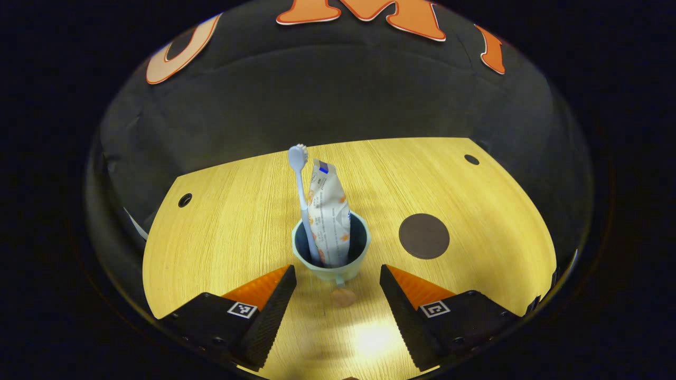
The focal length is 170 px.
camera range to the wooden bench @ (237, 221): 31 cm.
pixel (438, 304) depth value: 7 cm.
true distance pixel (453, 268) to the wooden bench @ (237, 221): 43 cm.
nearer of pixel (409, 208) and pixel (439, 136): Pixel (409, 208).
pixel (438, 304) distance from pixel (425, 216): 26 cm.
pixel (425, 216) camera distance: 29 cm.
